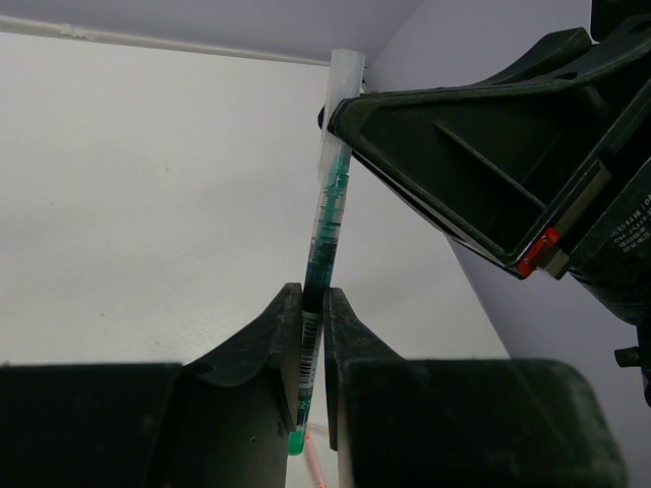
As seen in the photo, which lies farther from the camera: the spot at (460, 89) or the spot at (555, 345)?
The spot at (555, 345), by depth.
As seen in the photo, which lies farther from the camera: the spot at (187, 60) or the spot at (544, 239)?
The spot at (187, 60), by depth.
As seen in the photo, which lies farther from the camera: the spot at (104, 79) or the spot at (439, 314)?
The spot at (439, 314), by depth.
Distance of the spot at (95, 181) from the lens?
Its depth is about 16.7 inches.
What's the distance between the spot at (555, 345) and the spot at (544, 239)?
Around 26.1 inches.
